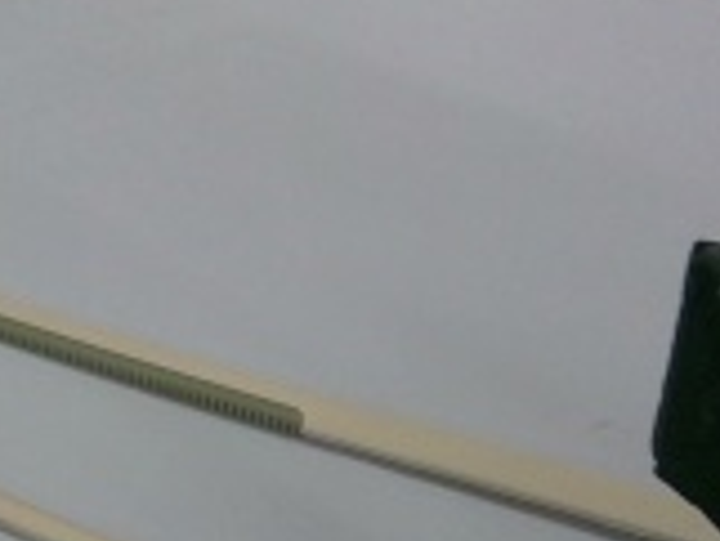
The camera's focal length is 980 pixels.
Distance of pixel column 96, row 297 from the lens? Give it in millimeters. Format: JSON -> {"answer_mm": 281}
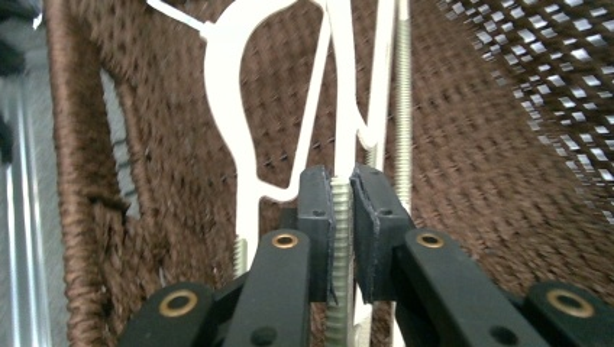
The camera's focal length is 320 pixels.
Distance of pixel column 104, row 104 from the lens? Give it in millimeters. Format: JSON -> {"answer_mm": 130}
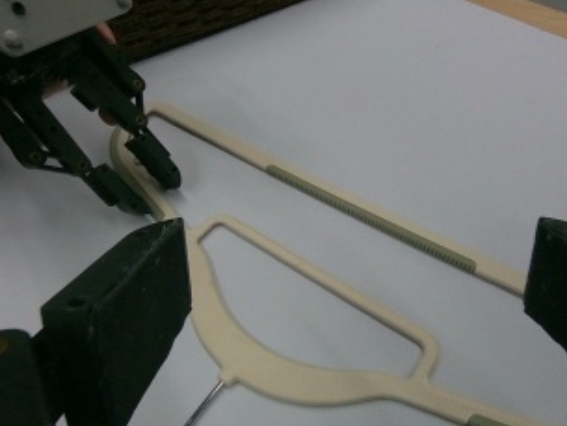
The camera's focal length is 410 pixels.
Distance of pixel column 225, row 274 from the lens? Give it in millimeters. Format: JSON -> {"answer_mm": 235}
